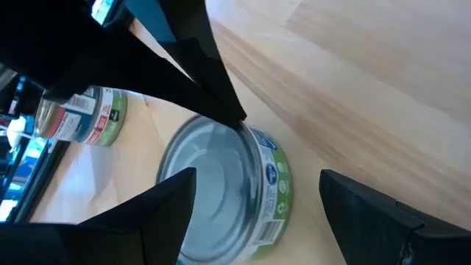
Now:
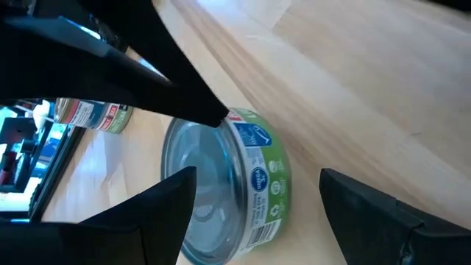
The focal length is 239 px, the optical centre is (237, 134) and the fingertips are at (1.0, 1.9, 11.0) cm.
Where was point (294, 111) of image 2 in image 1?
[312, 105]
